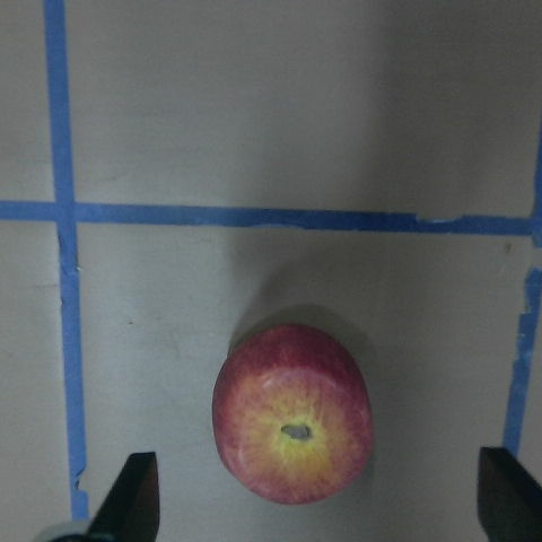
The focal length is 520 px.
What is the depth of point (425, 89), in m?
0.246
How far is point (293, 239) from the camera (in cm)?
26.3
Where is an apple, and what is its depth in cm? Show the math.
Location: (291, 409)
Edges: (269, 328), (312, 500)
Apparent size = √((312 - 269)² + (500 - 328)²) = 177 px
Actual size ≈ 7.9 cm
Distance from the camera = focal length × actual size / apparent size = 520 × 7.9 / 177 = 23.2 cm
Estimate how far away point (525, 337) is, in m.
0.275
